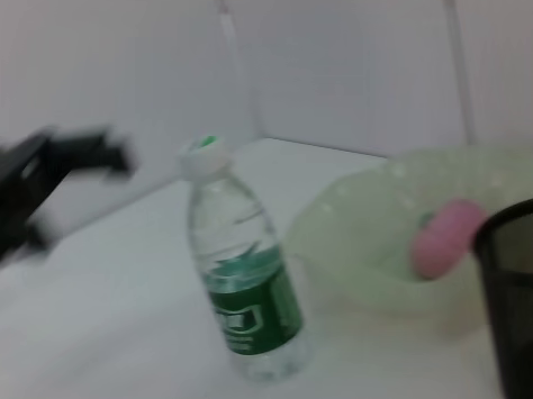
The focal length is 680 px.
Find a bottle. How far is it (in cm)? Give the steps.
Position in the image: (232, 234)
Edges: (197, 141), (282, 378)
Size in the image = √((282 − 197)² + (378 − 141)²) = 252 px
Real size ≈ 17.8 cm
Depth = focal length × real size ÷ size in the image = 680 × 17.8 ÷ 252 = 48.0 cm
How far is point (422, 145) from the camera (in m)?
0.73
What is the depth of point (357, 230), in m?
0.60
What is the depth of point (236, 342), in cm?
47.1
